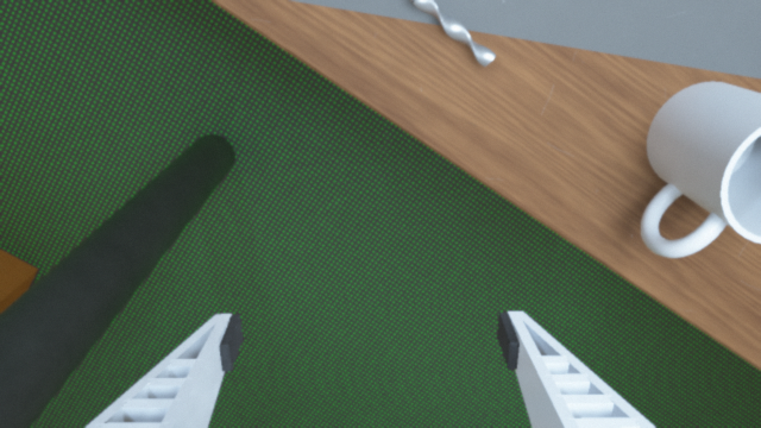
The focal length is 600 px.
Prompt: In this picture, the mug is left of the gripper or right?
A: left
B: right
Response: B

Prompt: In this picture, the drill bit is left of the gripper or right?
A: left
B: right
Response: B

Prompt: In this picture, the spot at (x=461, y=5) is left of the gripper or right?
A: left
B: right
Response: B

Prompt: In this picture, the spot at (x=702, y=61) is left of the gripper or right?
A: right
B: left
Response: A

